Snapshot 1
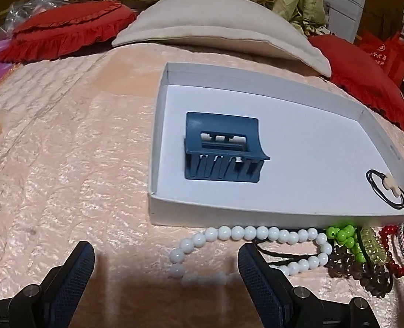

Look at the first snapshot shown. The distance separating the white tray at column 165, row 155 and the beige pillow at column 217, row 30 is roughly thirty centimetres.
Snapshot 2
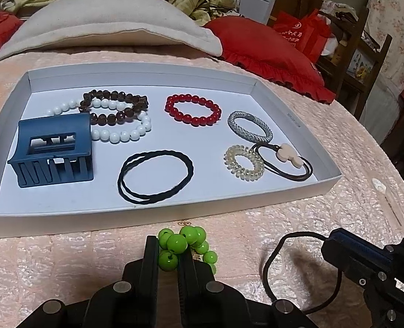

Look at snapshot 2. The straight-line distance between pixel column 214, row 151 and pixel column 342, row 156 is twenty-six centimetres.
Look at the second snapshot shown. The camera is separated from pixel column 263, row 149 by twenty-six centimetres.
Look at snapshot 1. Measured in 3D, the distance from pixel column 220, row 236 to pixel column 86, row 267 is nine centimetres.
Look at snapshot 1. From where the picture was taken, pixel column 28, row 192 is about fourteen centimetres away.
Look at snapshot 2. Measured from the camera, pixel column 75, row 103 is twenty-one centimetres away.
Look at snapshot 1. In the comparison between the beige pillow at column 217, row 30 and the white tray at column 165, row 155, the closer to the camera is the white tray.
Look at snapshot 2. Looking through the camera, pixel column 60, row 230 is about twelve centimetres away.
